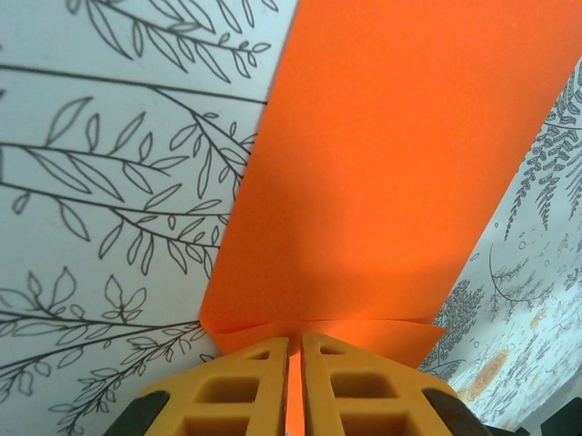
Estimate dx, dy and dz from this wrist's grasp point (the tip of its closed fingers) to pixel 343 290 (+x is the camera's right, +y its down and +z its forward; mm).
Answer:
(13, -16, 2)

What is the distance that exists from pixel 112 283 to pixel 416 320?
10.5cm

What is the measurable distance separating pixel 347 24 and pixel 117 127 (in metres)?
0.04

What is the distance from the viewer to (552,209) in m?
0.17

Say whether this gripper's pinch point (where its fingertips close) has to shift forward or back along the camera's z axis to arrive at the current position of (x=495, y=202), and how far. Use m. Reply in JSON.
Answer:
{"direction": "forward", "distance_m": 0.030}

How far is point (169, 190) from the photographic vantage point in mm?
59

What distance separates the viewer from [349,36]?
6.5cm

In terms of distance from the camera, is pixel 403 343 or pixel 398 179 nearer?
pixel 398 179

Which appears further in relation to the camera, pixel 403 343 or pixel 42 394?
pixel 403 343

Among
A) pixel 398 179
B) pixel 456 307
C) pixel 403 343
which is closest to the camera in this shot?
pixel 398 179

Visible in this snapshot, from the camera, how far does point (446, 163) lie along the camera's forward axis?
0.10m

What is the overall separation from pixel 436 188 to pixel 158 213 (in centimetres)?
7.5

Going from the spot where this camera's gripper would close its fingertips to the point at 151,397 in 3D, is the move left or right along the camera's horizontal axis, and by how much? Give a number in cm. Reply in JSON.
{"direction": "left", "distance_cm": 2.6}

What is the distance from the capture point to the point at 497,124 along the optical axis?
0.339ft

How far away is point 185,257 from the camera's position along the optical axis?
66 mm

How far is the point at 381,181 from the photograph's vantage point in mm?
85

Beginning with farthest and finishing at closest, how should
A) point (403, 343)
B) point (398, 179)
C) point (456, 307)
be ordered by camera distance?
point (456, 307) → point (403, 343) → point (398, 179)

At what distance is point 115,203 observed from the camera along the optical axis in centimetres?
5.5

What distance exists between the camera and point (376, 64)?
7.0 centimetres

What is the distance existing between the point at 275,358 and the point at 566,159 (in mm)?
154

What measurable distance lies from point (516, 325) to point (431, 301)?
133 mm

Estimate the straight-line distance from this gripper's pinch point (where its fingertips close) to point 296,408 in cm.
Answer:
2.5

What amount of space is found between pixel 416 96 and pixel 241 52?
0.04m

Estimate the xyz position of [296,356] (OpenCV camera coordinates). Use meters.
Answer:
(0.002, 0.035, 0.091)

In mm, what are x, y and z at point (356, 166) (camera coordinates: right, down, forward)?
(15, -11, 79)

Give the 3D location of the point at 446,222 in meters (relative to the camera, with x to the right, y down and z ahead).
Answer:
(0.049, 0.001, 0.110)

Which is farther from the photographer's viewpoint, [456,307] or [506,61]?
[456,307]
